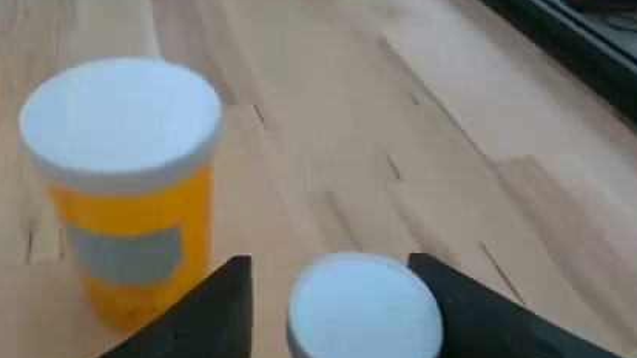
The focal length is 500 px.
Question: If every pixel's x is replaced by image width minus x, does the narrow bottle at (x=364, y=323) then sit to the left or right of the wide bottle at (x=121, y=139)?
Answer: left

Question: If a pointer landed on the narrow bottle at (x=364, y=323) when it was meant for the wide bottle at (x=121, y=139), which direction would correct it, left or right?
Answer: left

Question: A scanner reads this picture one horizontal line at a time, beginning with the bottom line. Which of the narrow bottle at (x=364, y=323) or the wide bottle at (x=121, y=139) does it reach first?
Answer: the narrow bottle

